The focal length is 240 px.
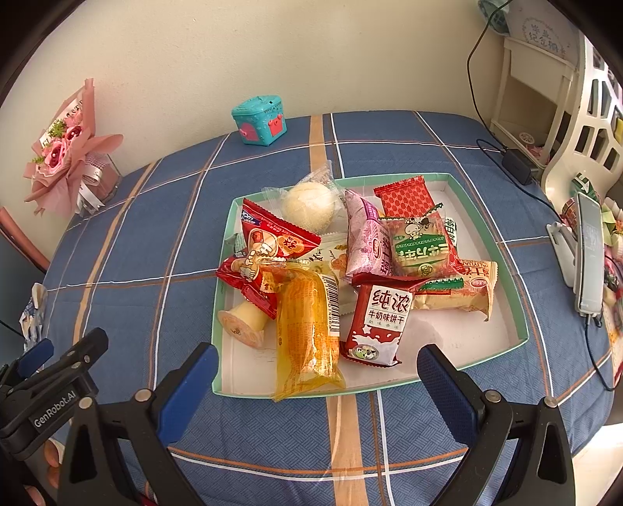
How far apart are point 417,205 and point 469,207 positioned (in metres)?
0.087

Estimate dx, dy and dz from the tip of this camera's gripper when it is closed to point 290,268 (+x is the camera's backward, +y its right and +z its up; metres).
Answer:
(-0.056, -0.020, 0.041)

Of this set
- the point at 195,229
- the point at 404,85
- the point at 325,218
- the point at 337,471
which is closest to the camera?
the point at 337,471

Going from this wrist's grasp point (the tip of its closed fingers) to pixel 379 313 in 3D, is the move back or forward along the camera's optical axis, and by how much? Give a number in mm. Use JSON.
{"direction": "forward", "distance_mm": 43}

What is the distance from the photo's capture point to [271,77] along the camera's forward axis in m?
0.395

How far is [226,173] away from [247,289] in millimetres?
265

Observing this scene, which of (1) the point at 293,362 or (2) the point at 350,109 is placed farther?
(2) the point at 350,109

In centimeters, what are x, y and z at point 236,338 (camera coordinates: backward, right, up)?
(-21.8, -7.7, -6.2)

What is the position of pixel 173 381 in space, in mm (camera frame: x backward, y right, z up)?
(-67, -50, -38)

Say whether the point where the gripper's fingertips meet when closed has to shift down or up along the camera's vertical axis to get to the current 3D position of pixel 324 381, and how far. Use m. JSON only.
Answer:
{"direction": "down", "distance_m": 0.038}

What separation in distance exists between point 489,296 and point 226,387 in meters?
0.255

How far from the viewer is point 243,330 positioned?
0.201 metres

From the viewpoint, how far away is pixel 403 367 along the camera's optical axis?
190 mm

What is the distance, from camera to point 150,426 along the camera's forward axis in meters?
0.045

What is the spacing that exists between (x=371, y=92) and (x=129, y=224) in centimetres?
59.5

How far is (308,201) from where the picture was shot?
23.8cm

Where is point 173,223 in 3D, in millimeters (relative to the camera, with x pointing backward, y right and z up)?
(-331, -229, 82)

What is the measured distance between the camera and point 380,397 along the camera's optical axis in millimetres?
181

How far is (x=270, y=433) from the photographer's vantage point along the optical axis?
0.174m

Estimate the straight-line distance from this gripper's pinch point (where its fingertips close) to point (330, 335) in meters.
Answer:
0.036

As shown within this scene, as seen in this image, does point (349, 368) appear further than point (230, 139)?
No

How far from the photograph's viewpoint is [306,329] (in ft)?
0.532

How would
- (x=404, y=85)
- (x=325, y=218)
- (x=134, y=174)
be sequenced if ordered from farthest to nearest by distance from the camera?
(x=134, y=174)
(x=404, y=85)
(x=325, y=218)

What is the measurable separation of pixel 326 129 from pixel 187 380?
18.47 inches

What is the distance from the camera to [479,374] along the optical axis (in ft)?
0.567

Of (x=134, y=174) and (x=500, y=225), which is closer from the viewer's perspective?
(x=500, y=225)

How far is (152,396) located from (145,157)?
2.403 feet
